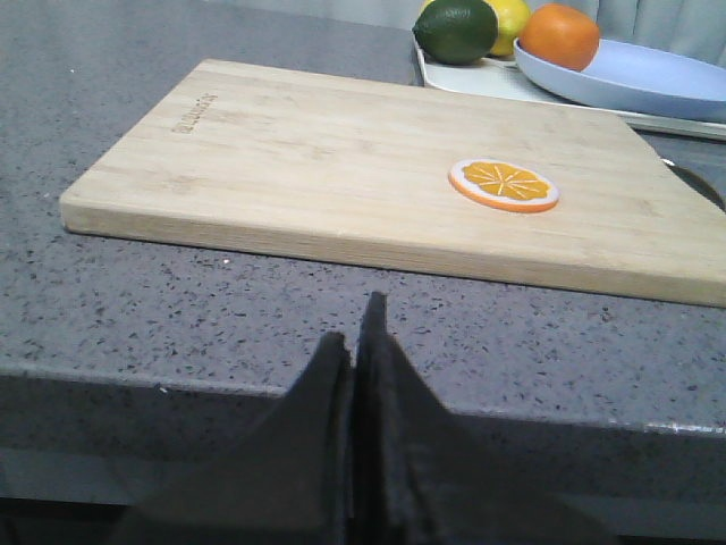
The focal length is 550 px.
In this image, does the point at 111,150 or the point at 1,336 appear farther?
the point at 111,150

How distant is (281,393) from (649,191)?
0.25 meters

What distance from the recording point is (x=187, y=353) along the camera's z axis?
19.1 centimetres

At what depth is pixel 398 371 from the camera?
9.8cm

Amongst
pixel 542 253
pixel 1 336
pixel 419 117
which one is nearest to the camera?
pixel 1 336

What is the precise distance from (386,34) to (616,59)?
10.51 inches

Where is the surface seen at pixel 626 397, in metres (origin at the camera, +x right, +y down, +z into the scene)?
(0.093, 0.053, 0.199)

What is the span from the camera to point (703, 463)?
194mm

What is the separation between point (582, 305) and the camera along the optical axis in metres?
0.24

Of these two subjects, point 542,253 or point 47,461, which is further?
point 542,253

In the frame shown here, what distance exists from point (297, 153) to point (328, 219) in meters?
0.07

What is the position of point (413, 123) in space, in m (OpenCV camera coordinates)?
(0.033, -0.083, 0.372)

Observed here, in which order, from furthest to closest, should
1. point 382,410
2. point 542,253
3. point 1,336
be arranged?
1. point 542,253
2. point 1,336
3. point 382,410

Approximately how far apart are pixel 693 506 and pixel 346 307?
146 millimetres

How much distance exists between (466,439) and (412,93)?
38.1cm

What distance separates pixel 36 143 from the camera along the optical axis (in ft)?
1.03

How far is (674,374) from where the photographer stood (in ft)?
0.70

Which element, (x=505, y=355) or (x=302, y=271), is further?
(x=302, y=271)

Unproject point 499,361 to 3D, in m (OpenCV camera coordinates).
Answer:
(0.050, 0.042, 0.207)

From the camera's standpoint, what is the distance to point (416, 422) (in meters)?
0.08

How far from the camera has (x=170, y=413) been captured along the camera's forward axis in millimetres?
182

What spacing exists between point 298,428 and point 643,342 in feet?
0.64

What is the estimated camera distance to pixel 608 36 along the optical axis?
73.7 centimetres
